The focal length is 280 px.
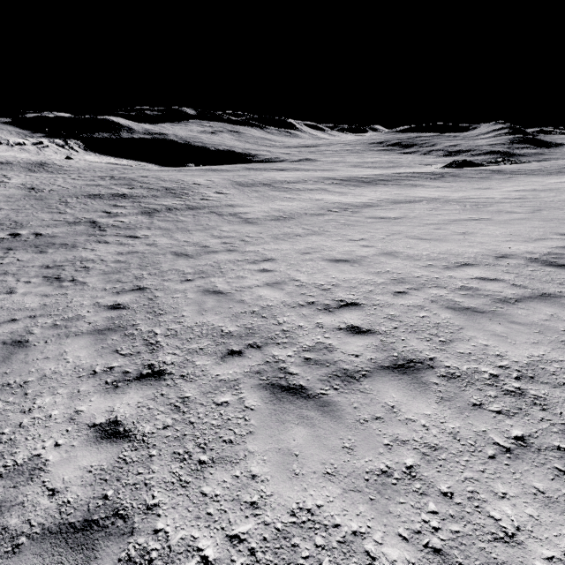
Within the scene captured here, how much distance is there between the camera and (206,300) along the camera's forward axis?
7.04 m

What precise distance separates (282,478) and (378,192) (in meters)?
27.7

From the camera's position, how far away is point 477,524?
95.8 inches

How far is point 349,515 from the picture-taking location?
102 inches

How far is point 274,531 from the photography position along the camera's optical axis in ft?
8.23

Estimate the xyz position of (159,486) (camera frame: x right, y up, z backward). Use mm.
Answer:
(-1290, -2141, -2959)

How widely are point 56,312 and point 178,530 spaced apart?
21.6 feet

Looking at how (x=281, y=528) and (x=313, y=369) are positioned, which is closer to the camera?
(x=281, y=528)

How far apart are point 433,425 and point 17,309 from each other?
956 cm

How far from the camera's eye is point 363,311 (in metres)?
5.98

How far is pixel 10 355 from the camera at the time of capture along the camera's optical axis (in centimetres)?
543

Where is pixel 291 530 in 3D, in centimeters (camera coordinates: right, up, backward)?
(8, -220, -251)

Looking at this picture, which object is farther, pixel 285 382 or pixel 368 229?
pixel 368 229

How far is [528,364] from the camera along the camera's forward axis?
4.16 metres

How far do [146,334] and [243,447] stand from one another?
3.54 meters

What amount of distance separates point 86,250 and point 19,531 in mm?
11377

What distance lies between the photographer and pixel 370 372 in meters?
4.27

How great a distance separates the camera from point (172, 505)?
2783mm

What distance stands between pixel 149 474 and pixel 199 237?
11085mm

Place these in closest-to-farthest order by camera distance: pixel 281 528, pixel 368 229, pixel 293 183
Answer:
pixel 281 528
pixel 368 229
pixel 293 183

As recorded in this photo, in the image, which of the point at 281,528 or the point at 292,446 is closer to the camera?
the point at 281,528

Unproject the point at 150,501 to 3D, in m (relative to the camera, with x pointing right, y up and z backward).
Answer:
(-1.32, -2.20, -2.83)

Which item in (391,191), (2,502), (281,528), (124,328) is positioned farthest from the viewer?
(391,191)
